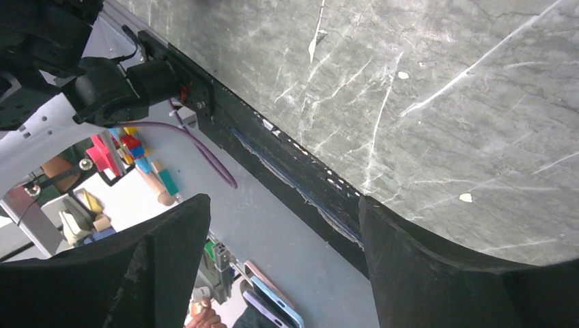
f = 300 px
The point at <199, 285> appears at a camera distance of 98 cm.
Measured point to point, the point at <407, 111> and the point at <199, 285> are 97 cm apart.
The point at <485, 108> lies at a distance from the point at <137, 157> of about 87 cm.
The depth of the point at <137, 157> is 84 cm.
Taking depth into account, the point at <339, 76> and the point at <8, 147> are 41 cm apart.
